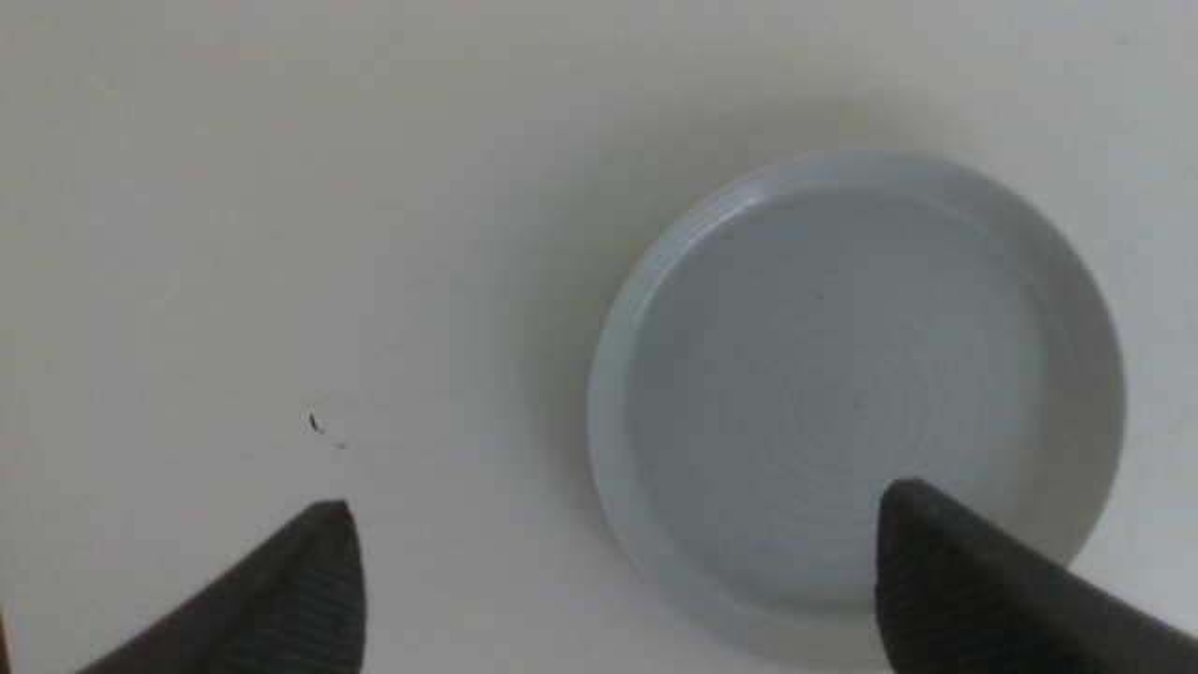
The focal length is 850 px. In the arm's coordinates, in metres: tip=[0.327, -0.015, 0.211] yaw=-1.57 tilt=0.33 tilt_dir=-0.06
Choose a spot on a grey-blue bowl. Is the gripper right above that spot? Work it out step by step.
Grey-blue bowl: pixel (856, 405)
Spot straight below the gripper: (607, 397)
Gap right in the image ≈ 0.084 m
Gap up in the image ≈ -0.005 m
Image right, in the arm's axes = (cos(yaw), sin(yaw)) = (cos(-1.57), sin(-1.57)) = (0.001, -1.000)
Image up, in the arm's axes = (-sin(yaw), cos(yaw)) = (1.000, 0.001)
Move = gap right · image right + gap up · image up = 0.084 · (0.001, -1.000) + (-0.005) · (1.000, 0.001) = (-0.005, -0.084) m
New position = tip + move = (0.327, -0.015) + (-0.005, -0.084) = (0.322, -0.099) m
Distance to move = √((-0.005)² + (-0.084)²) = 0.084 m
Lined up (within 0.02 m)? 0.084 ≥ 0.02, so no
